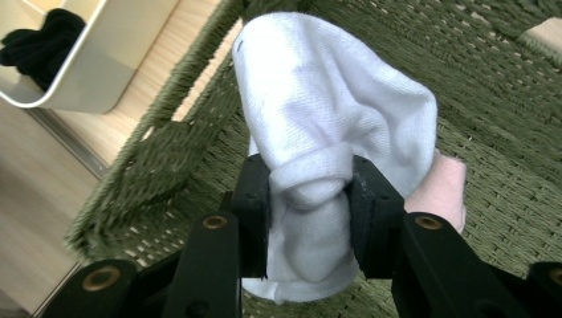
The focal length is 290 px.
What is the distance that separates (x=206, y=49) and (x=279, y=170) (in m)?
0.104

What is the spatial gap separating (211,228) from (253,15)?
160 mm

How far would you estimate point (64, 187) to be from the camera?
0.957 feet

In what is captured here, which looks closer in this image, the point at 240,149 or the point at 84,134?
the point at 240,149

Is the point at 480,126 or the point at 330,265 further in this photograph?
the point at 480,126

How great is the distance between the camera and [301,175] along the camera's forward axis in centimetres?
8.6

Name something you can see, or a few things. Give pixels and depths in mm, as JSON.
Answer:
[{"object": "white sock", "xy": [332, 119], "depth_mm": 94}]

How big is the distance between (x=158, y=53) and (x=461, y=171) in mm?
281

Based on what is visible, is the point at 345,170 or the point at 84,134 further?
the point at 84,134

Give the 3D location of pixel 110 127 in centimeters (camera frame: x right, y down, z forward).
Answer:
(-16.9, -3.2, 28.6)

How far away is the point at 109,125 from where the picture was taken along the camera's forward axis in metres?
0.287

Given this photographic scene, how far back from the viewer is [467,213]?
245 millimetres

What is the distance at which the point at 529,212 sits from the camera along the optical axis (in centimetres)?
23.9

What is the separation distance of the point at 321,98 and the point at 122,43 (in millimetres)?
226

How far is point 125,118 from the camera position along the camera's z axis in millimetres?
285

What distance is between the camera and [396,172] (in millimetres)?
129

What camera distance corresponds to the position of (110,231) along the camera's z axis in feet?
0.601

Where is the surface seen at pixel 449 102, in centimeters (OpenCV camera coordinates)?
(14.7, -4.9, 24.7)
